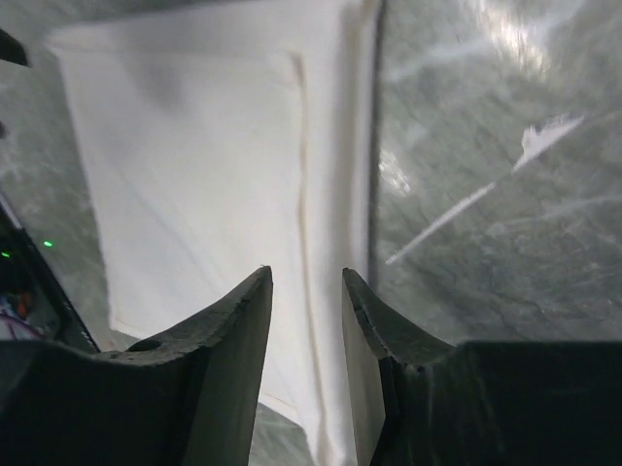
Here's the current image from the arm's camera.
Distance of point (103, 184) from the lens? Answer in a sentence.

Seen from the camera, point (103, 184) lies at a depth of 31 cm.

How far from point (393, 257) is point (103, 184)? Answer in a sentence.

The 3D distance between point (103, 184) and point (393, 257) comes to 25 cm.

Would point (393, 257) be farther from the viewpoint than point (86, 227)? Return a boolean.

false

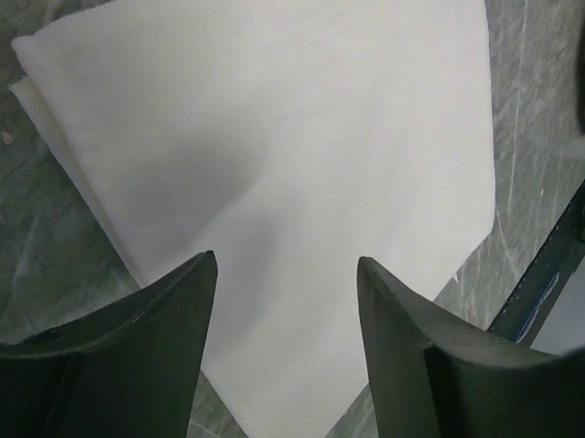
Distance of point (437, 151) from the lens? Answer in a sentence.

Seen from the camera, point (437, 151) lies at a depth of 29 cm.

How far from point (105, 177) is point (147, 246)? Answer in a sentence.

The 3D distance between point (147, 246) and point (105, 177) comes to 3 cm.

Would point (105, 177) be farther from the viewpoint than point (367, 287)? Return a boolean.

true

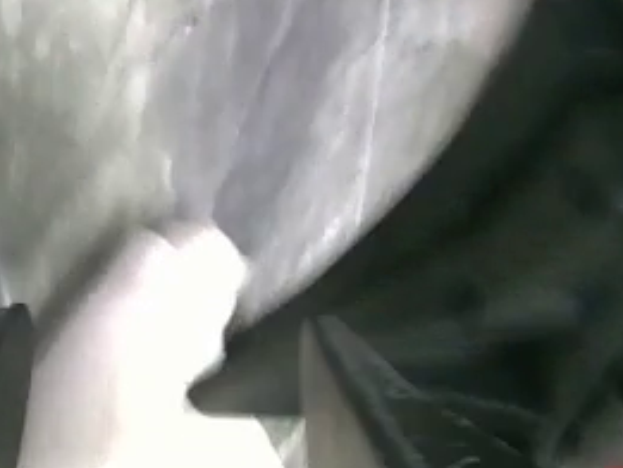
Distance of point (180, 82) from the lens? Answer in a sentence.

Seen from the camera, point (180, 82) lies at a depth of 20 cm.

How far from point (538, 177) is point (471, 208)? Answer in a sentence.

The 3D distance between point (471, 208) and point (538, 177) comes to 2 cm.

